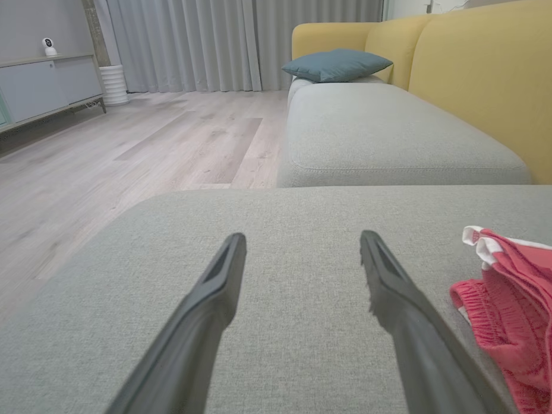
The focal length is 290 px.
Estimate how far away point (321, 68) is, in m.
1.554
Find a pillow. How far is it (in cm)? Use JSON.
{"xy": [339, 65], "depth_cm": 155.9}
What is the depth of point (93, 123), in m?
2.300
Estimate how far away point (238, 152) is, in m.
1.673
